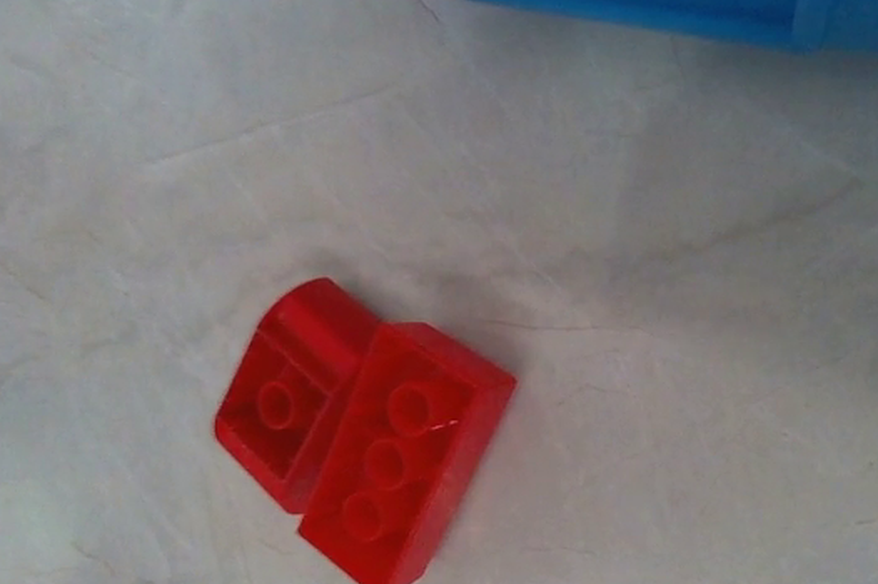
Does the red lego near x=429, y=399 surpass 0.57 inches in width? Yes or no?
yes
